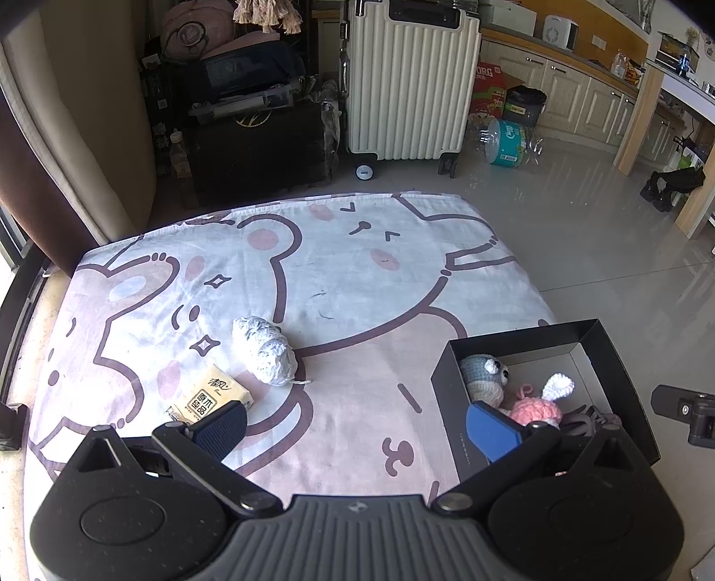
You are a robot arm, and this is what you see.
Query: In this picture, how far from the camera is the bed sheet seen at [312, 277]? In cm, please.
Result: Its depth is about 41.5 centimetres.
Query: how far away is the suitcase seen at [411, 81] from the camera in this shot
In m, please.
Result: It's about 0.687 metres away.
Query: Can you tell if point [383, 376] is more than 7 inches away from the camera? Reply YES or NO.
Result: YES
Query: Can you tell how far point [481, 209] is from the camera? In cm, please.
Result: Estimated at 84.1 centimetres.
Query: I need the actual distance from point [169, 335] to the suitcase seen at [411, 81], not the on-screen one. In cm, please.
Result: It's about 81.5 centimetres.
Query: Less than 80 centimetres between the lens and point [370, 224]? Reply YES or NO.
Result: YES
